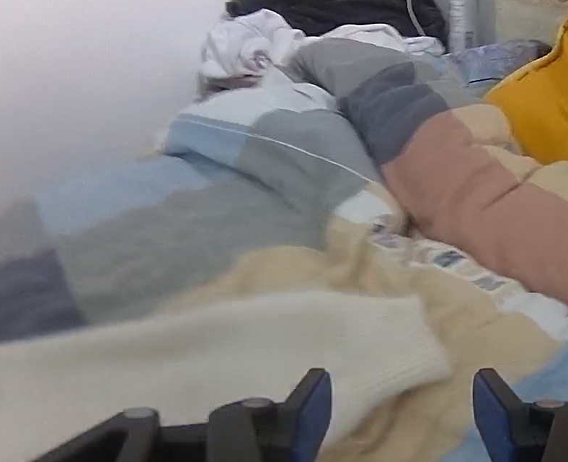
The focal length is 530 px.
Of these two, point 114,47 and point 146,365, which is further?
point 114,47

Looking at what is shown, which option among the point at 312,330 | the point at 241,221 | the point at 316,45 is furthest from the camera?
the point at 316,45

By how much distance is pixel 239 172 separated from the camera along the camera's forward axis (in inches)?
19.30

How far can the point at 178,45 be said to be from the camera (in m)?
1.03

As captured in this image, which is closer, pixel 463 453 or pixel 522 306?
pixel 463 453

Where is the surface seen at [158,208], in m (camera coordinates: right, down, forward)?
(-0.111, -0.019, 0.462)

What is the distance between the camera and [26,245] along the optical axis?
0.45 m

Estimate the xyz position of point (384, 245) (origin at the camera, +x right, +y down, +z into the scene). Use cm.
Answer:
(6.5, 0.9, 34.4)

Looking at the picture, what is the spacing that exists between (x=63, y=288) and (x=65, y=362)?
0.314 feet

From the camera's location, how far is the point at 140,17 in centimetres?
97.8

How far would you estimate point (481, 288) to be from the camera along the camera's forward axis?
285mm

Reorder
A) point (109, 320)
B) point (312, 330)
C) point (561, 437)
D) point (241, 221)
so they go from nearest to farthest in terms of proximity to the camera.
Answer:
point (561, 437), point (312, 330), point (109, 320), point (241, 221)

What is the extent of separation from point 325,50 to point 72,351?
0.45m

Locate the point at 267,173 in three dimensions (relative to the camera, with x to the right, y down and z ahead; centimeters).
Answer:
(-1.4, -4.8, 45.3)

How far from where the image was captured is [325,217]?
0.39m

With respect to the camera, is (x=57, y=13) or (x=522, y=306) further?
(x=57, y=13)

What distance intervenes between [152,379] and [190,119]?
36.5 cm

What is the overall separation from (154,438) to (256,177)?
0.39 metres

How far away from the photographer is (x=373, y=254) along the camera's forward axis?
1.110 ft

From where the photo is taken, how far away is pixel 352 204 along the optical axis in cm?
38.0

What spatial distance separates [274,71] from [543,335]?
1.612 feet

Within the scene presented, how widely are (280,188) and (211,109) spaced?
171 millimetres

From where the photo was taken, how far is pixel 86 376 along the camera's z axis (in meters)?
0.27
